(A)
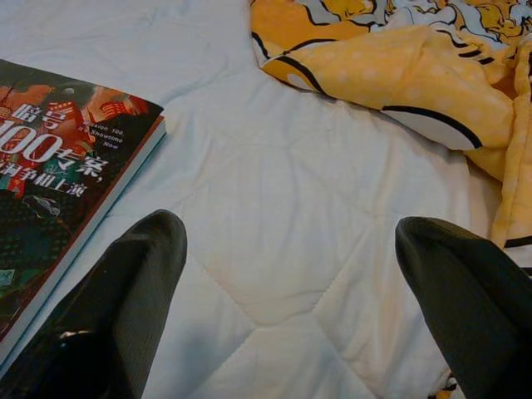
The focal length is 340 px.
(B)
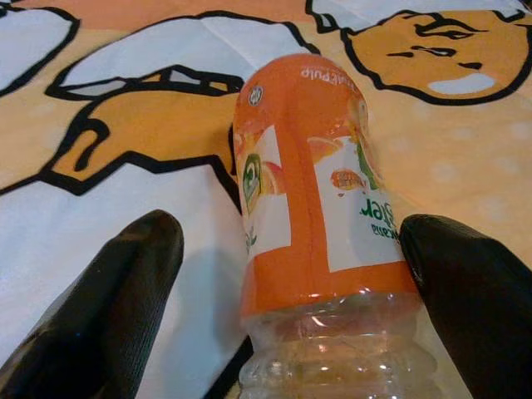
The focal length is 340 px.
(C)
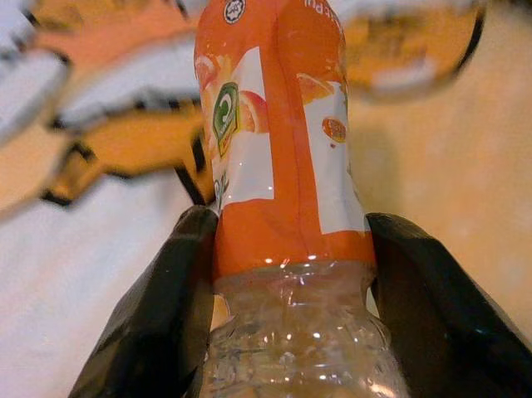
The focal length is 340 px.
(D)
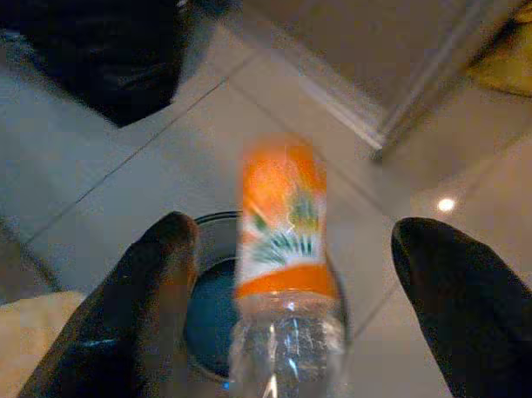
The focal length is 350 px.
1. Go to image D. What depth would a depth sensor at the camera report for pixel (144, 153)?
approximately 783 millimeters
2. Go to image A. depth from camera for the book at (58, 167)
approximately 212 millimeters
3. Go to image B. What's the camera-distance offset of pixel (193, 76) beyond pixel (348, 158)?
approximately 80 millimeters
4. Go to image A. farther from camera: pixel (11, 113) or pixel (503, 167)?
pixel (503, 167)
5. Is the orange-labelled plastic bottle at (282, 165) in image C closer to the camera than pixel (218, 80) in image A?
yes
